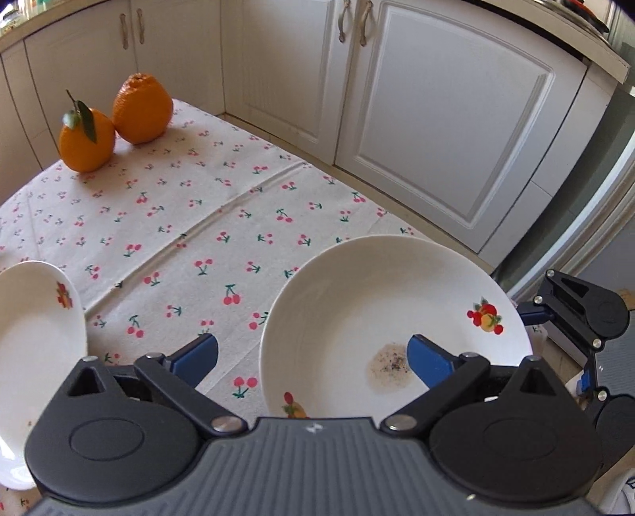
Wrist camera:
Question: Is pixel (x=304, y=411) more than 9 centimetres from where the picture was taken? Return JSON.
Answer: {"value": true}

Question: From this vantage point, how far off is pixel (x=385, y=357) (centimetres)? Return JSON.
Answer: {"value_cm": 17.9}

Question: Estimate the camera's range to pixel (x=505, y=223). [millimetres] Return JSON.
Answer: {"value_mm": 714}

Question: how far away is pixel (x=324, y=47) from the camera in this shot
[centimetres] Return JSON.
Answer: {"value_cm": 70.7}

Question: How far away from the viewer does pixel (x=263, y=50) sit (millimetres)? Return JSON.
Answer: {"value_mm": 843}

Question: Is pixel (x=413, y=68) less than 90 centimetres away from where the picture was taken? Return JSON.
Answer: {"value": true}

